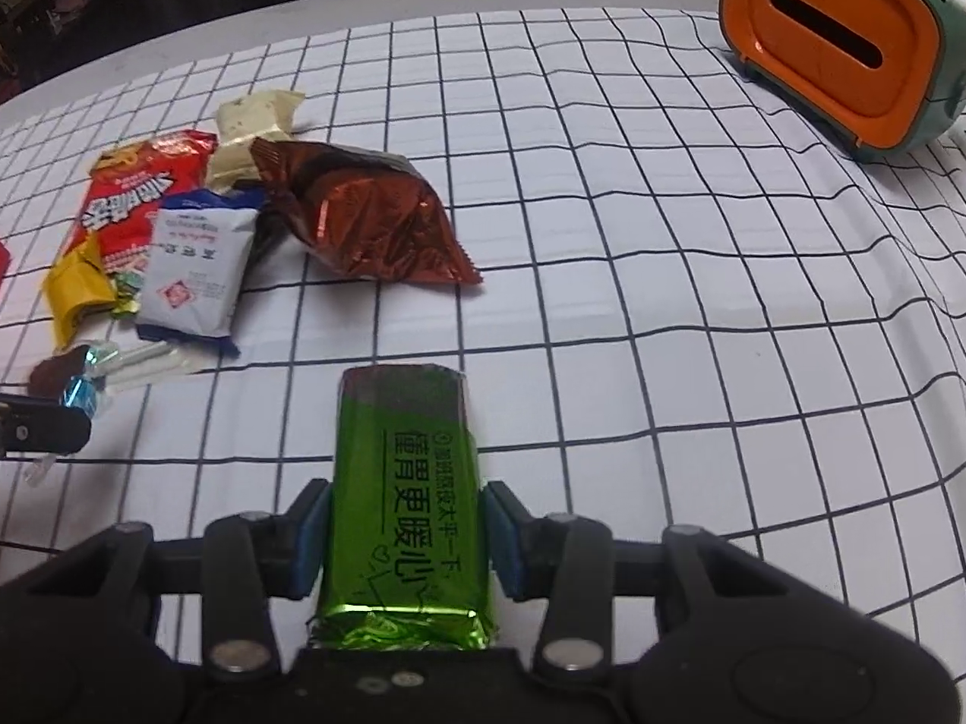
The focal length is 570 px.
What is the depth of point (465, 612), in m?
0.117
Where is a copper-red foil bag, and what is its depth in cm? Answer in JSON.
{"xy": [368, 215], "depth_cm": 22.9}
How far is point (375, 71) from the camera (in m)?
0.398
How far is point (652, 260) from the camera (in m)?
0.265
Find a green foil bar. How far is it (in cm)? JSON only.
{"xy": [406, 561], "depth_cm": 12.6}
